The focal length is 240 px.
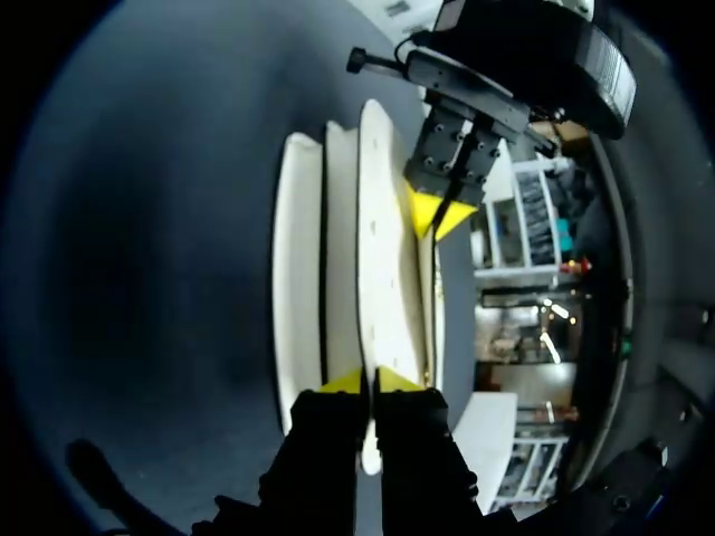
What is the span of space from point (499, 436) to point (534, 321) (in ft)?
12.126

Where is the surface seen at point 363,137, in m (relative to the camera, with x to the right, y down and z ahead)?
(-0.003, -0.072, 0.107)

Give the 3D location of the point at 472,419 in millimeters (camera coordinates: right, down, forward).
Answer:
(256, 353, 472)

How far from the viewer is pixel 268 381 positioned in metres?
0.113

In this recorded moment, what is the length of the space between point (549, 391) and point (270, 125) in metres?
4.561

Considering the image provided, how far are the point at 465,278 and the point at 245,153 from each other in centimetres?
51.5

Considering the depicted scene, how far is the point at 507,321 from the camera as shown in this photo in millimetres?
3443

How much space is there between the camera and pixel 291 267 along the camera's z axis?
0.129 meters

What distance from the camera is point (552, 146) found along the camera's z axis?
0.117m

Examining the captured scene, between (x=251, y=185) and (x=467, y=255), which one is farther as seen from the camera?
(x=467, y=255)

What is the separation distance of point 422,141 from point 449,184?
0.037 metres

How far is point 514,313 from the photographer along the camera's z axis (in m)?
3.359

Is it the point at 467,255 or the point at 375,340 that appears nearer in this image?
the point at 375,340

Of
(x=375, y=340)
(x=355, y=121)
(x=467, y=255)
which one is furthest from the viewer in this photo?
(x=467, y=255)

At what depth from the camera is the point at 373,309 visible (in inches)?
4.18

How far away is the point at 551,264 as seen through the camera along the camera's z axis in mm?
1869

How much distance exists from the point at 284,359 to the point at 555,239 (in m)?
2.606

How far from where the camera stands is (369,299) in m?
0.103

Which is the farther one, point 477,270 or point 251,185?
point 477,270

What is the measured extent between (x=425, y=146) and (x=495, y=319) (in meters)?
4.135

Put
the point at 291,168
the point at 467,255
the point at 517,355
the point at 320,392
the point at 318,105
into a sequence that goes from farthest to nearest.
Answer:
the point at 517,355, the point at 467,255, the point at 318,105, the point at 291,168, the point at 320,392

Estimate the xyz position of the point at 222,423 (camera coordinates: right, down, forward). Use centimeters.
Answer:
(-7.2, 7.2, 8.4)

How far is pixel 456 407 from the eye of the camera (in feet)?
1.457
